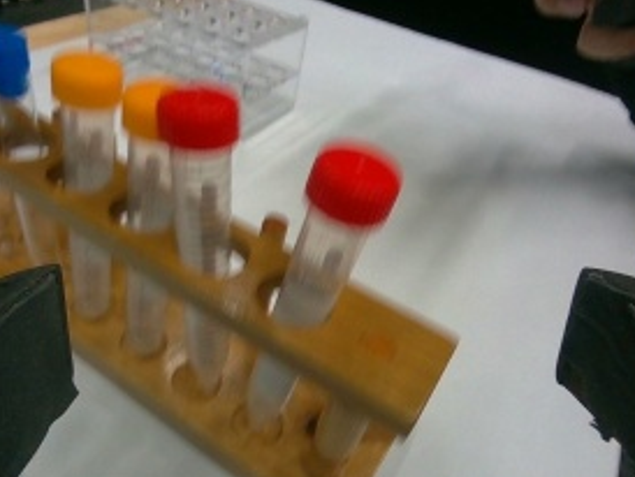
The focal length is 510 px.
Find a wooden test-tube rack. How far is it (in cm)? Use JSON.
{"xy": [369, 360], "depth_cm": 13.3}
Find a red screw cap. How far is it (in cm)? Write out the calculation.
Pixel: (200, 107)
Edges: (158, 116), (237, 116)
Size in pixels = 237 - 158 = 79 px
Actual size ≈ 1.9 cm
Distance from the camera = focal length * actual size / size in pixels = 510 * 1.9 / 79 = 12.3 cm
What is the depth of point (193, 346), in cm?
17.9
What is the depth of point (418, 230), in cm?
32.1
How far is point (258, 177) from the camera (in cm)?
34.3
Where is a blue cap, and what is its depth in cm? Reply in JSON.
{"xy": [1, 40], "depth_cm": 16.5}
